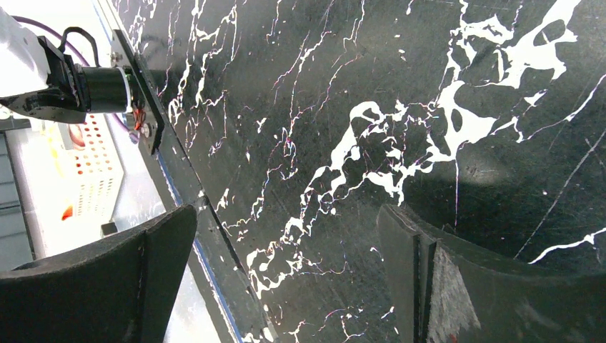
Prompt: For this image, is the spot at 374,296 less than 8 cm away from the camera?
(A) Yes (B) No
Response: B

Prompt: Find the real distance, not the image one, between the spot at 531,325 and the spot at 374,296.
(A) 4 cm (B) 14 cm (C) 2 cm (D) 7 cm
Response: B

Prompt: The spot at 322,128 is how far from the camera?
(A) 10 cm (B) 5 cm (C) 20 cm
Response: C

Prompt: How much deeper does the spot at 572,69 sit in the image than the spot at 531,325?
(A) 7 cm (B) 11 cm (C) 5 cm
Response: C

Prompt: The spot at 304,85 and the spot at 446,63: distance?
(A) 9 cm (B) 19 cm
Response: A

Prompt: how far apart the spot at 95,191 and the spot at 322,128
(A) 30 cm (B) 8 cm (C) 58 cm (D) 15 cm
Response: C

